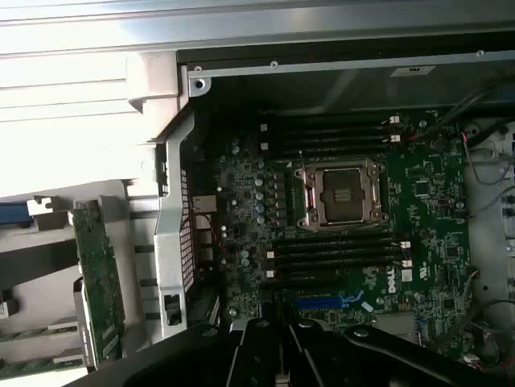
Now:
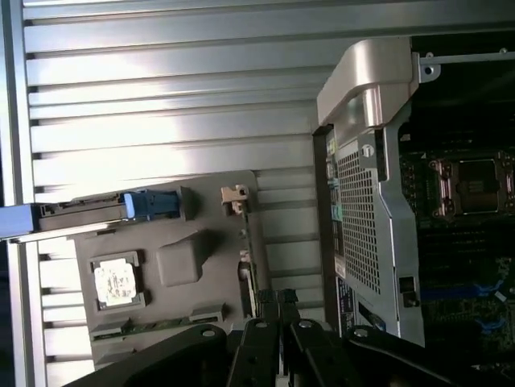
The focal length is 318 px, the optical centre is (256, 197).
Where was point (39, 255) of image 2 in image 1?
out of view
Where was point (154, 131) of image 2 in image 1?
[24, 140]
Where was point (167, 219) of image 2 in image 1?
[19, 229]
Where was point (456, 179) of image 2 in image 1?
[320, 188]
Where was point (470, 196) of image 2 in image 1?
[335, 205]
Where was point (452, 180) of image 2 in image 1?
[316, 189]
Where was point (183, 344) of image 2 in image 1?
on the gripper
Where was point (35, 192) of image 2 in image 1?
out of view
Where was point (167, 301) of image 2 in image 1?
[33, 310]
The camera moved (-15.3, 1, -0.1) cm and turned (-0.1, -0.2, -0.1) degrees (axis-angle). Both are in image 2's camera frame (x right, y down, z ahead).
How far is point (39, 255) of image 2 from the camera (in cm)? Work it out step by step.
In image 1: out of view, so can't triangulate
Estimated depth ≈ 37.0 cm
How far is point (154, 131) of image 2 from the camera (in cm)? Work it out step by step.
In image 1: (24, 140)
Lens distortion: small
With the camera's turn undone = (24, 140) rotated by (0.1, 0.2, 0.1) degrees = (26, 139)
Disparity in x = 26 − 154 = -128 px
Pixels from centre = 26 − 256 = -230 px
Depth = (focal length × move right − pixels from centre × move ahead) ÷ disparity = (318 × (-15.3) − (-230) × (-0.1)) ÷ (-128) = (-4865.4 − 23) ÷ (-128) = -4888.4 ÷ (-128) = 38.2 cm
